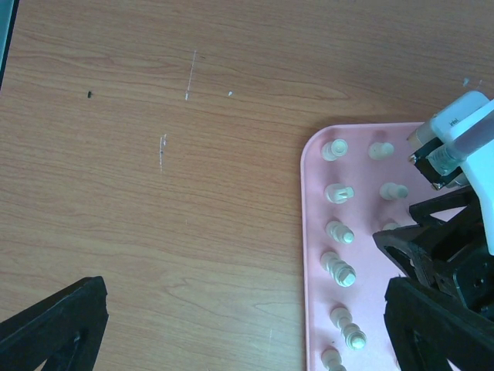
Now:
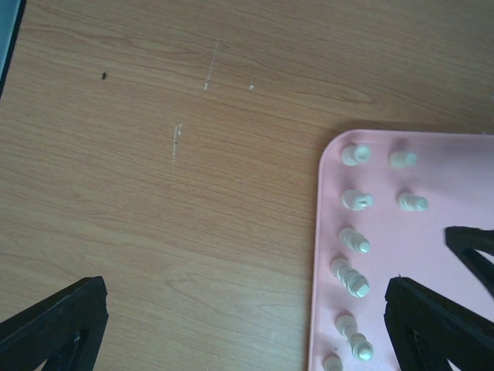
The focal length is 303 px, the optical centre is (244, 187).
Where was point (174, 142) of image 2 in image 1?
[160, 152]
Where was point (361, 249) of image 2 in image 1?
[345, 240]
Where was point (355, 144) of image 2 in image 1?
[333, 140]
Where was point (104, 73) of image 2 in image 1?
[89, 92]
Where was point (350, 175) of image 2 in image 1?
[331, 170]
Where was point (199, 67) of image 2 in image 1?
[179, 79]
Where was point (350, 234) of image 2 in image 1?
[336, 227]
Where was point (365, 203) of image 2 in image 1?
[346, 195]
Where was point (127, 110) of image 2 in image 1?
[113, 125]
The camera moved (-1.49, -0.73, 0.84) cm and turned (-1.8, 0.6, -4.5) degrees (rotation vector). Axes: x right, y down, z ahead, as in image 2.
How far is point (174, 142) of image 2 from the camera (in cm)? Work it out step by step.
Match in image 1: (160, 152)
Lens distortion: small
With the camera's turn undone = (160, 152) rotated by (1.8, -0.6, 4.5) degrees = (160, 136)
Shift in x = 160 - 174 = -14 px
Pixels from centre = 160 - 244 = -84 px
Depth = (focal length * move right - pixels from centre * move ahead) / shift = (303 * (-1.49) - (-84) * 0.84) / (-14) = (-451.47 - (-70.56)) / (-14) = -380.91 / (-14) = 27.2 cm
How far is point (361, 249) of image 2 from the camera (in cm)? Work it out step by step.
Match in image 1: (345, 240)
Lens distortion: small
With the camera's turn undone = (345, 240) rotated by (1.8, -0.6, 4.5) degrees = (337, 238)
Shift in x = 337 - 361 = -24 px
Pixels from centre = 337 - 244 = 93 px
Depth = (focal length * move right - pixels from centre * move ahead) / shift = (303 * (-1.49) - 93 * 0.84) / (-24) = (-451.47 - 78.12) / (-24) = -529.59 / (-24) = 22.1 cm
